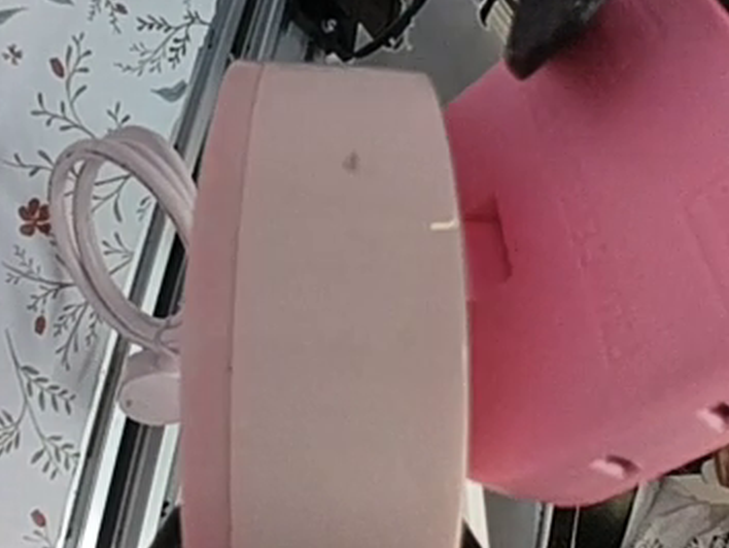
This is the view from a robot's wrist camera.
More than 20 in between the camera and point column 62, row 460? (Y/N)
N
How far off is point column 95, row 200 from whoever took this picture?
0.326 m
